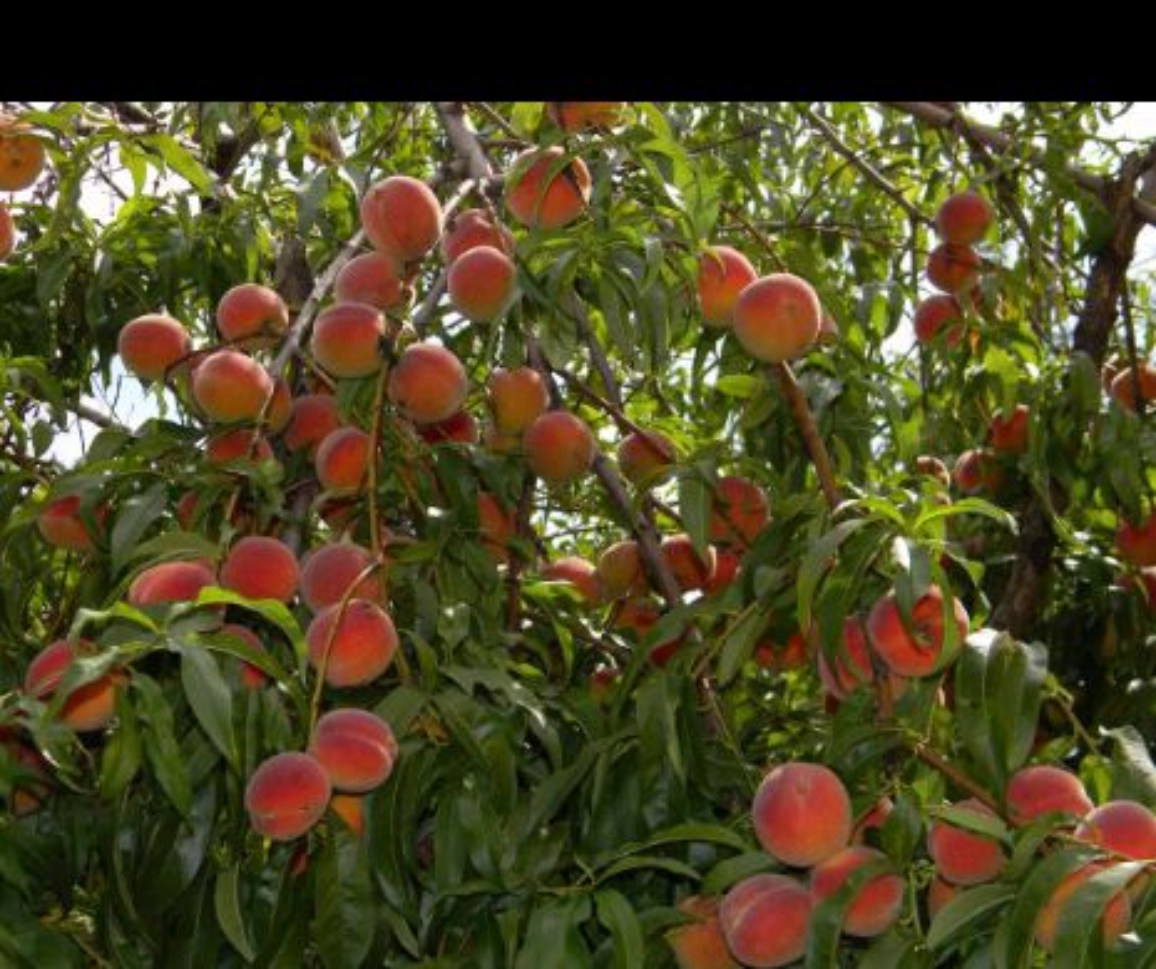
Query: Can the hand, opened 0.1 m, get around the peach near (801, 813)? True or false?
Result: true
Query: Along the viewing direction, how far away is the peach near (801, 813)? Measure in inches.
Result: 67.9 in
